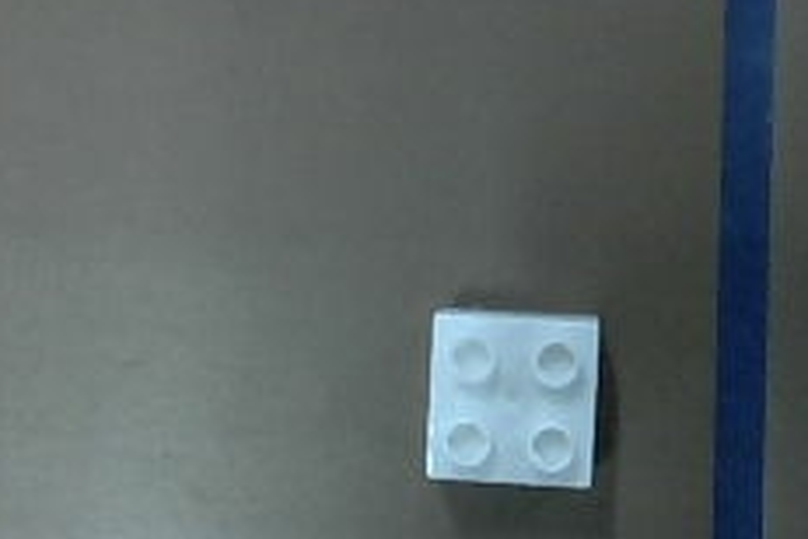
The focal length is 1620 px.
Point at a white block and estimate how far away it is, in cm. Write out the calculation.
Pixel: (508, 376)
Edge pixels: (508, 481), (517, 313)
Apparent size = √((517 − 508)² + (481 − 313)²) = 168 px
Actual size ≈ 3.3 cm
Depth = focal length × actual size / apparent size = 1620 × 3.3 / 168 = 31.8 cm
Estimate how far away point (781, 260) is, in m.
0.324
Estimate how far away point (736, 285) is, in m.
0.325
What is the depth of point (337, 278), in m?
0.331
